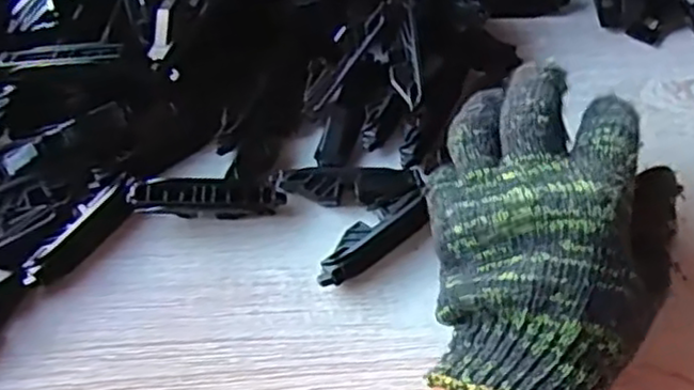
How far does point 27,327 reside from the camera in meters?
0.40

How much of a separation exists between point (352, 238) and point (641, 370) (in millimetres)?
161

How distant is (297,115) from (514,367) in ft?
0.68

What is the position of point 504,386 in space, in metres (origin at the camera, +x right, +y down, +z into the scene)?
(0.068, 0.082, 0.302)

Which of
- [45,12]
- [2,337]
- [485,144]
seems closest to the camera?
[485,144]

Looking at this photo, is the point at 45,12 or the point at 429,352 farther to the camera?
the point at 45,12

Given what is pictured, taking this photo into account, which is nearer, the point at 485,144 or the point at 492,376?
the point at 492,376

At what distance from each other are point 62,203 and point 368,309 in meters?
0.18

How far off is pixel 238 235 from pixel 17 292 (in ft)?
0.40

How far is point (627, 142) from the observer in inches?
12.81

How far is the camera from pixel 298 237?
40.7 centimetres

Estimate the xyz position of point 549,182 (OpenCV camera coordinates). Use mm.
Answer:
(87, -5, 313)

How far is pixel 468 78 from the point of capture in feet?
1.48

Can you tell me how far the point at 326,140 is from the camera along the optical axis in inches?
16.72

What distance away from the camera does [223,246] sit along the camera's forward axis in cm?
40.5

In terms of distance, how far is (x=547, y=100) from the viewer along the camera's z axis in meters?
0.33

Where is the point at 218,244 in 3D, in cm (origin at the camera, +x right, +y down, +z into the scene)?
(-7.0, 2.8, 40.7)

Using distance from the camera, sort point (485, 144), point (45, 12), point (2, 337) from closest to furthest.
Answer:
point (485, 144) → point (2, 337) → point (45, 12)

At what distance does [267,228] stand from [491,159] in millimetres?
138

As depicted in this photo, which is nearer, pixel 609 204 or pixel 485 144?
pixel 609 204

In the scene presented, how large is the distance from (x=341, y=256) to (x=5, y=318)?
0.18m

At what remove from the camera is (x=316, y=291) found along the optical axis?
1.270 feet

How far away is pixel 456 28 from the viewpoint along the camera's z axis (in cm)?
46.5
